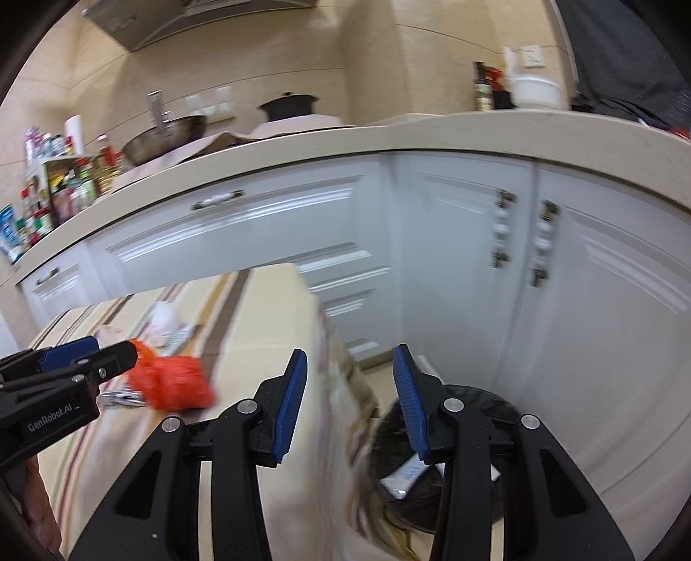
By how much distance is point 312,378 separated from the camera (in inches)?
9.02

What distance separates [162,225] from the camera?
483 mm

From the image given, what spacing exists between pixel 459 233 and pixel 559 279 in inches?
8.73

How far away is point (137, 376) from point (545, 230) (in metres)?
0.452

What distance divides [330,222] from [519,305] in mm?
458

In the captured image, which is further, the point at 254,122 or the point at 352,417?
the point at 254,122

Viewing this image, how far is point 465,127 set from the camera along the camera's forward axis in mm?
318

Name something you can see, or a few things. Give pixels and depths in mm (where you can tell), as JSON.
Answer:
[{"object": "black-lined trash bin", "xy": [497, 406], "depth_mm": 386}, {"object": "white bowl", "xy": [536, 93]}]

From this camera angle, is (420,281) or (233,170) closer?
(233,170)

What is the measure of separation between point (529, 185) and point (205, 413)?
1.464ft

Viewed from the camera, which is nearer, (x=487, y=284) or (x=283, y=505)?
(x=283, y=505)

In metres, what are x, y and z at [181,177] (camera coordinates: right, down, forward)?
(-0.353, -0.238, 0.441)

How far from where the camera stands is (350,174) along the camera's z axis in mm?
588

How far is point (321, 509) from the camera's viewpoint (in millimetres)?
130

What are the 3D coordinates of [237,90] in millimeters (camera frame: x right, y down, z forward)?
(-464, -830, 799)

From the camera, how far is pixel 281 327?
0.278 metres

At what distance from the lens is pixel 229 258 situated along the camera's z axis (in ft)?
1.901

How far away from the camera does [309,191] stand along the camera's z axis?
0.578 meters
